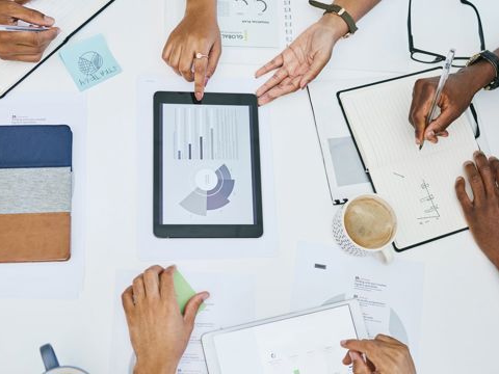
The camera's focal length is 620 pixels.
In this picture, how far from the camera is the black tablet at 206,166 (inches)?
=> 36.0 in
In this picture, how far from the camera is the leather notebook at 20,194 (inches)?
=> 34.4 in
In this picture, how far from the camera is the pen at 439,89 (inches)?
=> 35.2 in
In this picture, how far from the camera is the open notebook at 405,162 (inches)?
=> 37.7 in
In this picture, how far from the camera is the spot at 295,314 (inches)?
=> 34.4 in
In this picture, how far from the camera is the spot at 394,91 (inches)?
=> 38.7 in
